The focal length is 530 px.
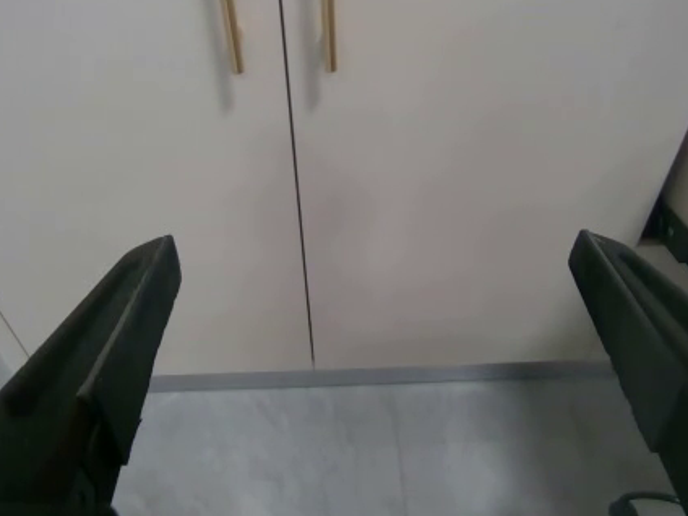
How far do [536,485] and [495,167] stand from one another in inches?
19.29

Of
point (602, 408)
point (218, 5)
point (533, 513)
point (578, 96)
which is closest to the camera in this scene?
point (218, 5)

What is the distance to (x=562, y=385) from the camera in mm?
901

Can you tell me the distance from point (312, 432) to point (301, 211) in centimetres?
41.5

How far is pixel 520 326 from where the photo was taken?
2.460 feet

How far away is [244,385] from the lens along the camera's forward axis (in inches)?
35.60

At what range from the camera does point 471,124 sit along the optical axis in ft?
1.782

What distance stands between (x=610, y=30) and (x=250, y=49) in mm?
326

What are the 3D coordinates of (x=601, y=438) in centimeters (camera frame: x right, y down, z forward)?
(40.3, 28.5, 82.7)

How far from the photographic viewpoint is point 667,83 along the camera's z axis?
525mm

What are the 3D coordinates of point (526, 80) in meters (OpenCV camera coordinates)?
(0.174, -0.170, 0.517)

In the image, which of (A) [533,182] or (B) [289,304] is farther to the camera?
(B) [289,304]

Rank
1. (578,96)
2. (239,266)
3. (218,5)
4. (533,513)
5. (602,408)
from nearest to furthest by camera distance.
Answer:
1. (218,5)
2. (578,96)
3. (239,266)
4. (533,513)
5. (602,408)

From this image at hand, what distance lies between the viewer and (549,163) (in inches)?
22.75

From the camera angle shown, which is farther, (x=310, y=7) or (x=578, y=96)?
(x=578, y=96)

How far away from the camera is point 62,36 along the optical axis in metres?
0.464

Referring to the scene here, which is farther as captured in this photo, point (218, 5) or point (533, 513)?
point (533, 513)

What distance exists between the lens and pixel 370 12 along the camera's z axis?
1.535ft

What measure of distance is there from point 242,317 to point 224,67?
0.336 metres

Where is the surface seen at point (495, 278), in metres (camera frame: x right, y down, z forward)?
(0.194, 0.027, 0.686)

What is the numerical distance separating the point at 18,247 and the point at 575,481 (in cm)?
81.2

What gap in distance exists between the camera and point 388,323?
2.411 feet

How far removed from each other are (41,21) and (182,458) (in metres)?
0.628
